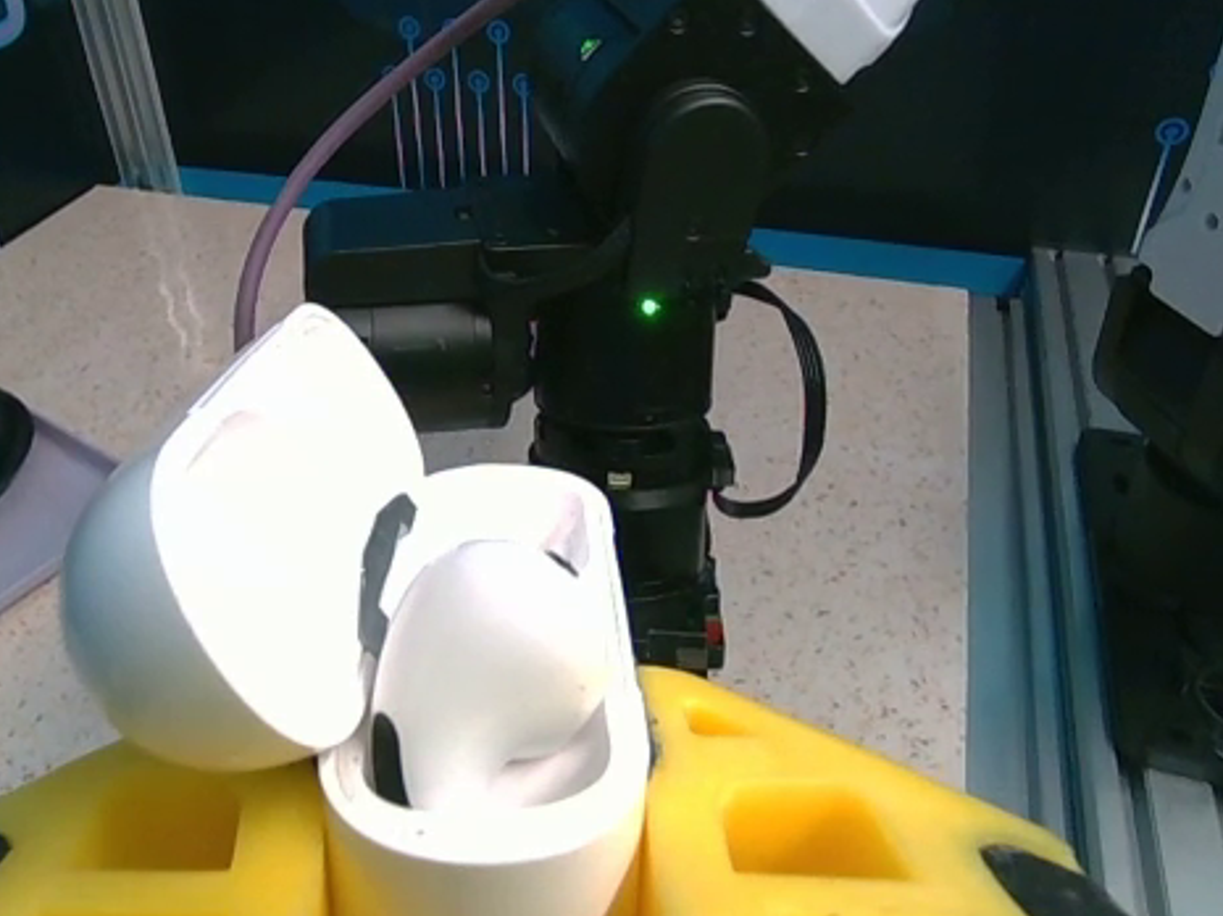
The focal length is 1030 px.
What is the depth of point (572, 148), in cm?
26.9
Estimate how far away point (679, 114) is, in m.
0.246
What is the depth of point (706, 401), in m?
0.313
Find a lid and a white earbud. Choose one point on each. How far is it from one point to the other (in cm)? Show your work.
Lid: at (285, 459), depth: about 7.7 cm
White earbud: at (495, 651), depth: about 6.3 cm
Gap in the image plane: about 1.9 cm
Depth gap = 7.7 - 6.3 = 1.4 cm
Total distance = sqrt(gap in the image plane^2 + depth gap^2) = sqrt(1.9^2 + 1.4^2) = 2.4 cm
